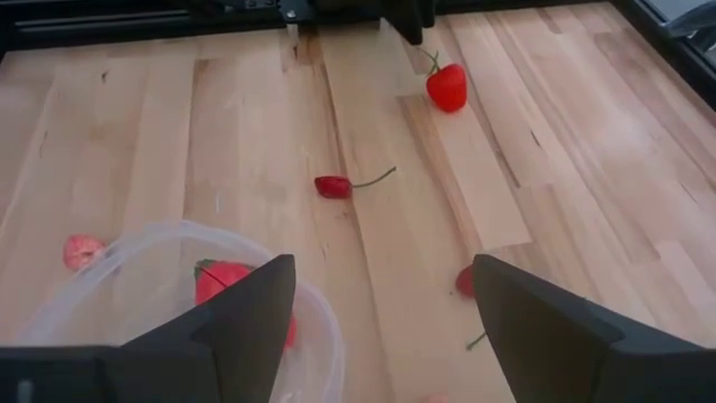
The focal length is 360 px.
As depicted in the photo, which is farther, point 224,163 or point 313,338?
point 224,163

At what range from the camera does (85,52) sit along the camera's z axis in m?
0.387

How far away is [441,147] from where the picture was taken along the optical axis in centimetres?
33.3

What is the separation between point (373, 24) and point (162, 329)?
437 mm

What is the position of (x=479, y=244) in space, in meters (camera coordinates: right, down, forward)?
(0.097, 0.032, 0.283)

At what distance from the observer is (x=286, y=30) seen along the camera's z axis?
16.36 inches

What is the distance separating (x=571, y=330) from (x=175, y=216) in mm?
288

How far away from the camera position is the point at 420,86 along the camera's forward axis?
14.74 inches

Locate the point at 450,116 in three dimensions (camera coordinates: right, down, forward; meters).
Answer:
(0.092, -0.085, 0.354)

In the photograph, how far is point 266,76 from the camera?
0.375 meters

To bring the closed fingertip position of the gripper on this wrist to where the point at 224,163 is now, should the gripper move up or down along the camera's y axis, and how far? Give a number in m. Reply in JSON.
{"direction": "up", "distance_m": 0.053}

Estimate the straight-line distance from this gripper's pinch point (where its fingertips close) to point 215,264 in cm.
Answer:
15.5

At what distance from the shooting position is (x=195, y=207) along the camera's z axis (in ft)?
0.959

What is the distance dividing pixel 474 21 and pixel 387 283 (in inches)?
13.76

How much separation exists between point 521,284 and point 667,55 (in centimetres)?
49.1

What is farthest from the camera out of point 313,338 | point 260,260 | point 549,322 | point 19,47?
point 19,47

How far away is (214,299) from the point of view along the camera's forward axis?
0.075 m

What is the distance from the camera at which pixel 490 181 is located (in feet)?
1.032

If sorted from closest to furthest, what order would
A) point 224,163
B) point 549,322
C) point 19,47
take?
point 549,322 < point 224,163 < point 19,47

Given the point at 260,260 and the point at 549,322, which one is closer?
the point at 549,322

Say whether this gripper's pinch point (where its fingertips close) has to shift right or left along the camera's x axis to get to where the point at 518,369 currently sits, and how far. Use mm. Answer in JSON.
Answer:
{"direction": "right", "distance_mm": 27}

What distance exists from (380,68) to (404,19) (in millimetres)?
76

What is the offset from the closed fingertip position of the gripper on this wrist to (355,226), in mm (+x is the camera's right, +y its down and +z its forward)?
(-11, 0, 179)

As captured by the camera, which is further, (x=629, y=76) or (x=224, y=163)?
(x=629, y=76)

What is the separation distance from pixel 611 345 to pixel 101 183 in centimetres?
35.6

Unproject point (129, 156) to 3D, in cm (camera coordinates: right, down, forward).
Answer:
(-20.0, -4.2, 31.8)

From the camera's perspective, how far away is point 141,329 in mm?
242
